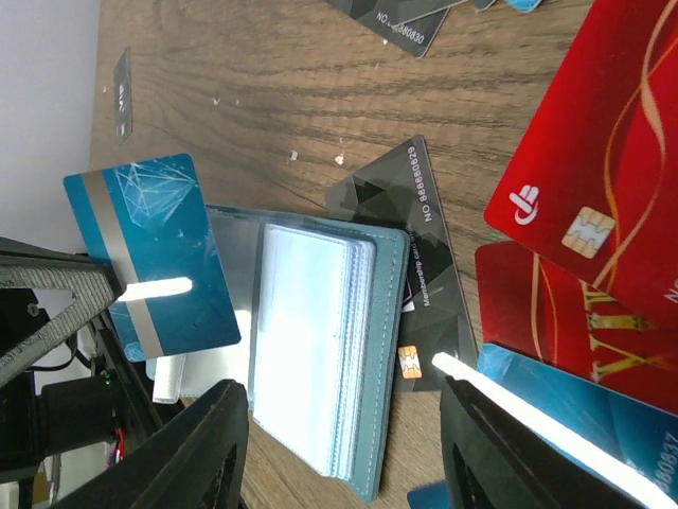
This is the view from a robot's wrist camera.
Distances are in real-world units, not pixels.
The vector from point <137, 109> to point <566, 401> has a length of 41 cm.
The vector from point <639, 77> to point <315, 250> has a length of 11 cm.
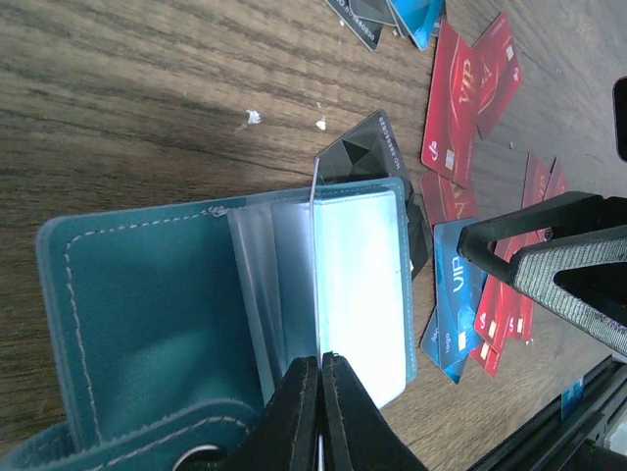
The vector from point <100, 262> to point <22, 439> has a length of 5 cm.
The vector from point <223, 124> to point <506, 406> has a length of 29 cm.
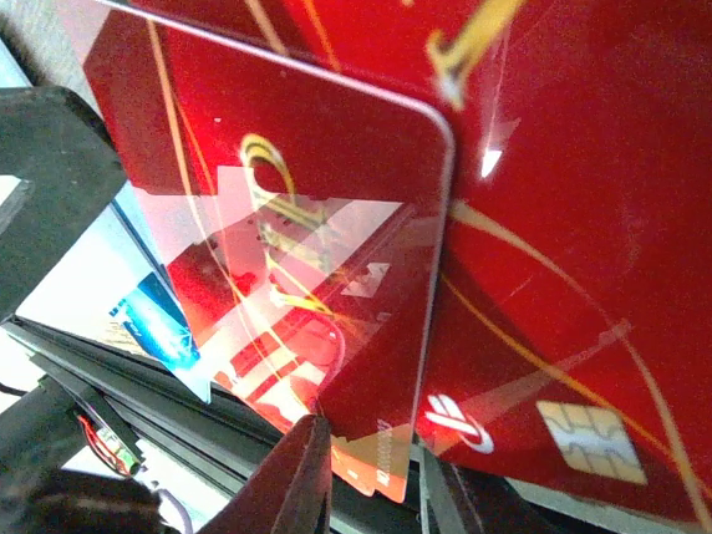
The vector from point <427, 405> to point <96, 384> has a length of 28 cm.
The vector from point <300, 25> to point <6, 275> has a length of 8 cm.
